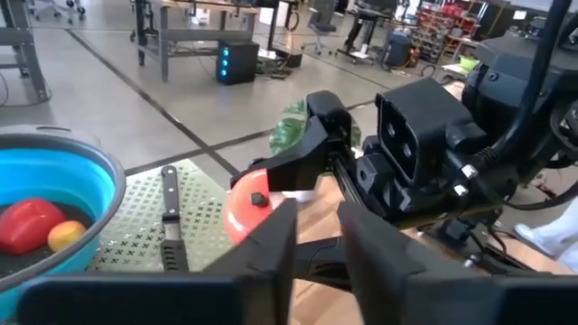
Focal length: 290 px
1. I want to know the distance between the gripper fingertips and the red fruit near (32, 216). (Unit: meters)
0.321 m.
